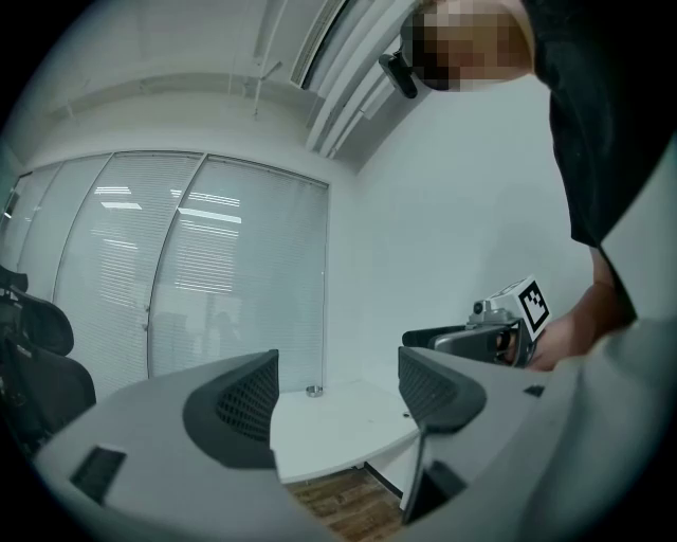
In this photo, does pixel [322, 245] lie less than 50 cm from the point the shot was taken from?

Nope

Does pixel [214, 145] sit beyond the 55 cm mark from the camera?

Yep

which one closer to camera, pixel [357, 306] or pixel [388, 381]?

Pixel [388, 381]

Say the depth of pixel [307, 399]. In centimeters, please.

Approximately 70.9 cm

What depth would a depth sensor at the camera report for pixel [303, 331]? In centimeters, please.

Approximately 94.4 cm

